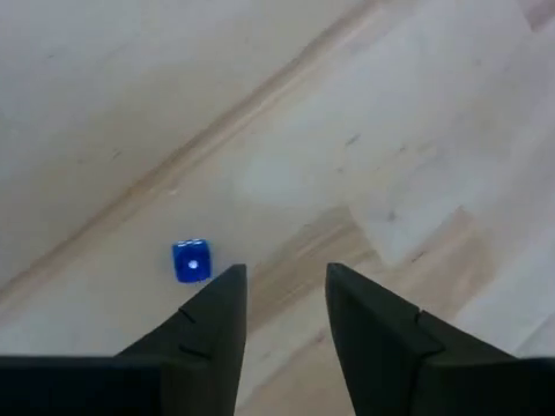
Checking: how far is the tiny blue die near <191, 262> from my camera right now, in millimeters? roughly 140 mm
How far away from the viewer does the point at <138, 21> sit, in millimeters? roughly 135 mm
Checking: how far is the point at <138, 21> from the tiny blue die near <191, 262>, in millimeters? roughly 92 mm
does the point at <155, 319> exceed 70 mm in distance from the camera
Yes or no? yes
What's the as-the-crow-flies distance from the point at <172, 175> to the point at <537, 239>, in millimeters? roughly 189 mm
